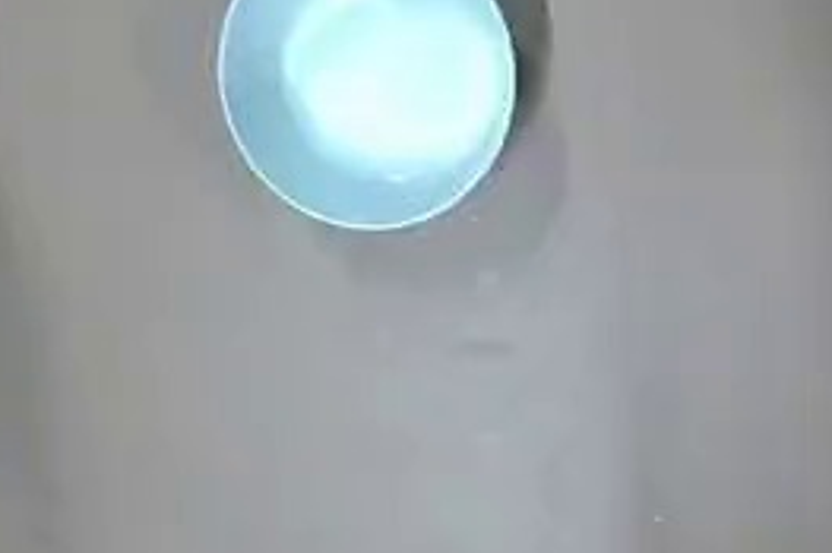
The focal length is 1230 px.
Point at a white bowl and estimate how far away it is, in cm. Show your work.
Pixel: (368, 67)
Opposite edges: (216, 74), (517, 74)
Size in pixels = 517 − 216 = 301 px
True size ≈ 12.2 cm
Depth = focal length × true size ÷ size in pixels = 1230 × 12.2 ÷ 301 = 49.9 cm
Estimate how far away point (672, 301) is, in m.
0.538
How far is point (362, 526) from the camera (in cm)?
58.0
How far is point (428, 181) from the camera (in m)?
0.523
